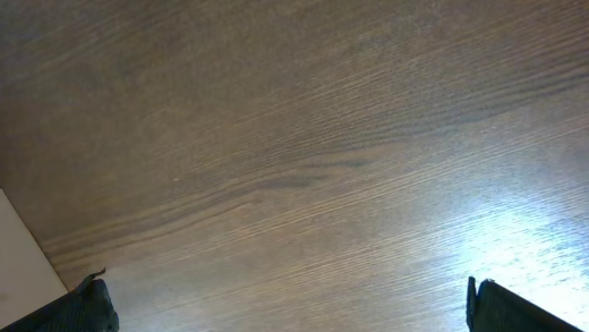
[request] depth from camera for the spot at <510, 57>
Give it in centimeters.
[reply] 27.8 cm
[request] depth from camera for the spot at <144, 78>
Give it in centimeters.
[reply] 31.4 cm
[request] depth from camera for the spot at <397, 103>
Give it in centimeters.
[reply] 29.5 cm
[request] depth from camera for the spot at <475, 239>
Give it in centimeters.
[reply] 30.9 cm
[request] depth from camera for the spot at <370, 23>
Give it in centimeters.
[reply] 28.5 cm
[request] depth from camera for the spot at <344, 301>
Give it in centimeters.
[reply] 33.4 cm
